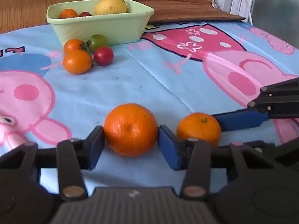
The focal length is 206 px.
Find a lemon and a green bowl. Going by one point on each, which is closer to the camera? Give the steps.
Lemon: pixel (110, 4), depth ≈ 36.9 cm
Green bowl: pixel (101, 26), depth ≈ 28.6 cm
Depths: 28.6 < 36.9
Closer: green bowl
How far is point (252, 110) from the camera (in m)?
0.152
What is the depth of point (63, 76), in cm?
24.1
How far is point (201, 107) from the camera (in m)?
0.207
